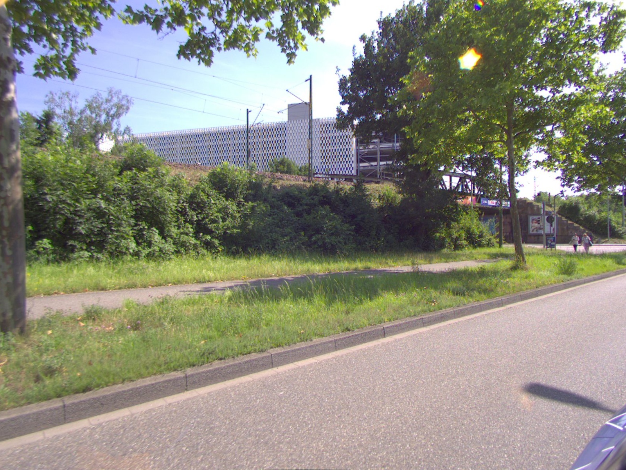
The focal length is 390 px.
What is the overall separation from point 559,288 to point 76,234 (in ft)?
50.7

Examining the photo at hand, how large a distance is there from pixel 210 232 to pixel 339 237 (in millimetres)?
6863

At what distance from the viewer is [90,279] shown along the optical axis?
1032 cm

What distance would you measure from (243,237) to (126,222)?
555 centimetres

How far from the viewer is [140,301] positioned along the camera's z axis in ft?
26.8

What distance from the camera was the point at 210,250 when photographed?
58.0 feet

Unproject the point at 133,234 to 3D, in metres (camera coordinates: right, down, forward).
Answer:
(-6.84, -0.03, 14.66)

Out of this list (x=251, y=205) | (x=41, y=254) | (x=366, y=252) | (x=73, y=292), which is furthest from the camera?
(x=366, y=252)

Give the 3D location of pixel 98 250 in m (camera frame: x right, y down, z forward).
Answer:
(-7.77, 0.55, 13.94)

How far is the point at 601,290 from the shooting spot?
1044cm

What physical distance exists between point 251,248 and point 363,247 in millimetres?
8003

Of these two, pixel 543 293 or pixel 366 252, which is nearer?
pixel 543 293

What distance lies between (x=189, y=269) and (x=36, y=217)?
5663 mm

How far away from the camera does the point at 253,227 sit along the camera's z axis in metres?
18.6

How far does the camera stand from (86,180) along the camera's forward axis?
1395cm

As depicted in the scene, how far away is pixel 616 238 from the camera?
186 ft

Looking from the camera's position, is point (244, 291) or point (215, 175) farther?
point (215, 175)

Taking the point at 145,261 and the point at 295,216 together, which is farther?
the point at 295,216

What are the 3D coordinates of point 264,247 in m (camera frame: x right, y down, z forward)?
(-2.42, 0.58, 19.31)

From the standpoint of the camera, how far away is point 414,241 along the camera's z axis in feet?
88.7

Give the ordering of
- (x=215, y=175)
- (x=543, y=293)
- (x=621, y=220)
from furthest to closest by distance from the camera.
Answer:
1. (x=621, y=220)
2. (x=215, y=175)
3. (x=543, y=293)

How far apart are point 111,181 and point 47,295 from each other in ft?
25.7

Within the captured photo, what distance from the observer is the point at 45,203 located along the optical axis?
503 inches
